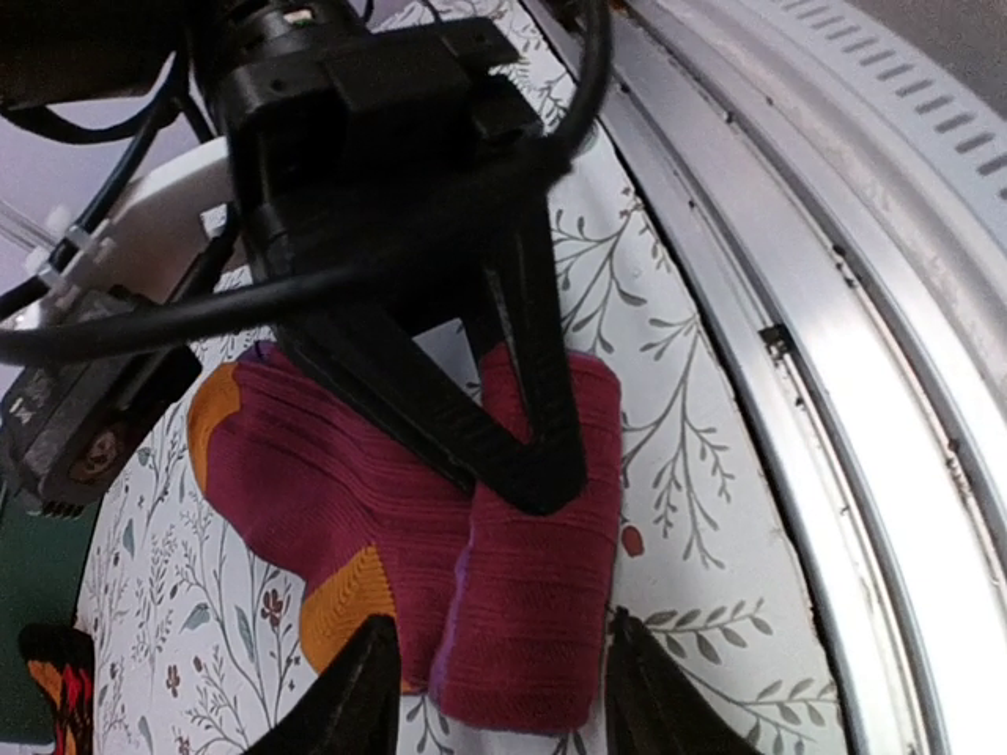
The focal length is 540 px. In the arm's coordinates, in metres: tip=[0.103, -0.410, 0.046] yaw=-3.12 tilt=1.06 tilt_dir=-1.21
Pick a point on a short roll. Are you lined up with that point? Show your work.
Short roll: pixel (527, 614)
Spot straight below the gripper: (521, 641)
Error right in the picture ≈ 0.001 m
Error up in the picture ≈ 0.006 m
Picture right, in the arm's axes = (cos(yaw), sin(yaw)) = (cos(-3.12), sin(-3.12)) = (-1.000, -0.022)
Picture up, in the arm's axes = (-sin(yaw), cos(yaw)) = (0.022, -1.000)
Move = error right × picture right + error up × picture up = 0.001 × (-1.000, -0.022) + 0.006 × (0.022, -1.000) = (-0.001, -0.006) m
Target = tip + move = (0.103, -0.410) + (-0.001, -0.006) = (0.102, -0.416) m
Distance to move = √((-0.001)² + (-0.006)²) = 0.006 m
Lined up (within 0.02 m)? 0.006 < 0.02, so yes
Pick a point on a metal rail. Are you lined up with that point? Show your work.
Metal rail: pixel (818, 362)
Spot straight below the gripper: (521, 641)
Error right in the picture ≈ 0.072 m
Error up in the picture ≈ 0.060 m
Picture right, in the arm's axes = (cos(yaw), sin(yaw)) = (cos(-3.12), sin(-3.12)) = (-1.000, -0.022)
Picture up, in the arm's axes = (-sin(yaw), cos(yaw)) = (0.022, -1.000)
Move = error right × picture right + error up × picture up = 0.072 × (-1.000, -0.022) + 0.060 × (0.022, -1.000) = (-0.071, -0.062) m
Target = tip + move = (0.103, -0.410) + (-0.071, -0.062) = (0.032, -0.472) m
Distance to move = √((-0.071)² + (-0.062)²) = 0.094 m
Lined up (within 0.02 m)? 0.094 ≥ 0.02, so no
